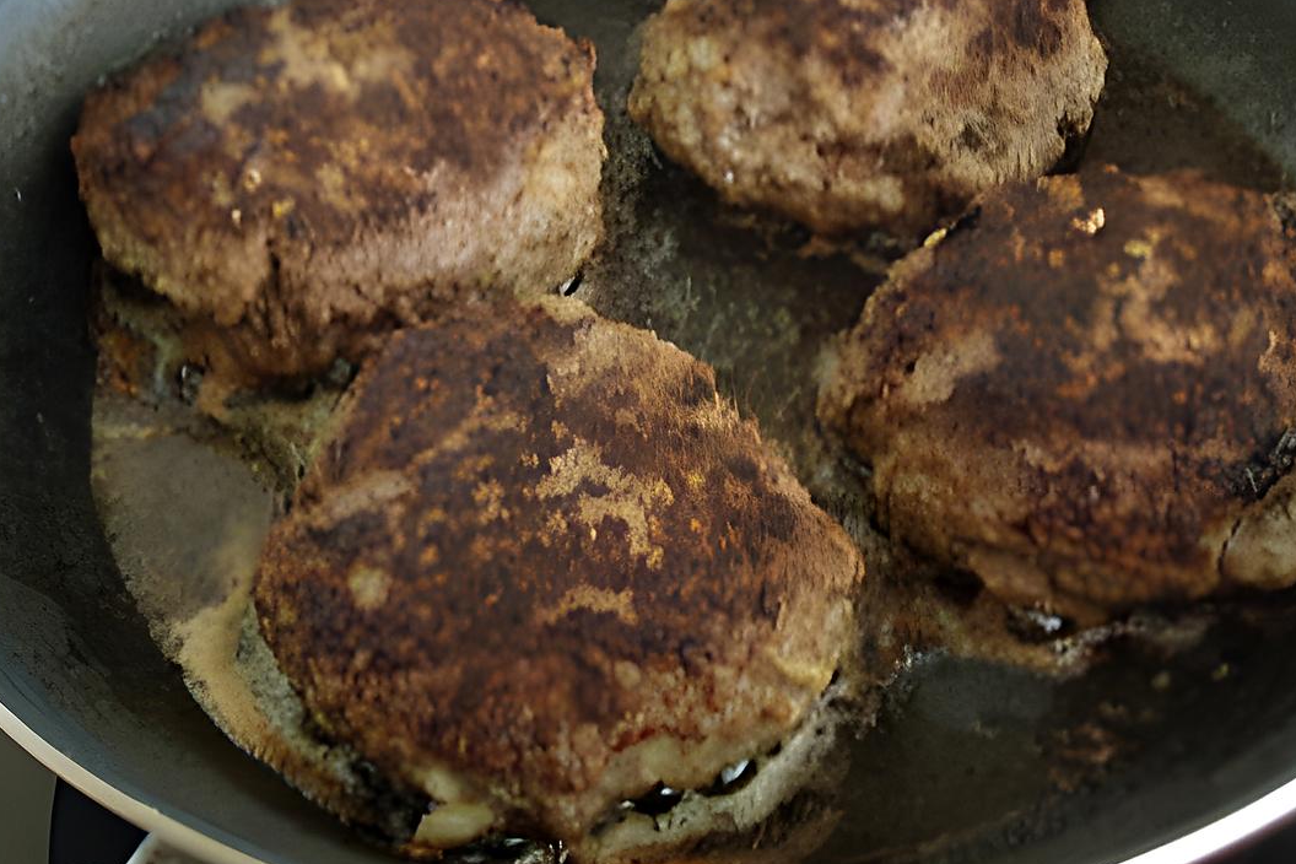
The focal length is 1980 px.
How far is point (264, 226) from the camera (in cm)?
32.5
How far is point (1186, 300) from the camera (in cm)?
31.7
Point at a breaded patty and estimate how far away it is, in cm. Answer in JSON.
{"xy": [559, 589], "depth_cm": 29.4}
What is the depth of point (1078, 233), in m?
0.33
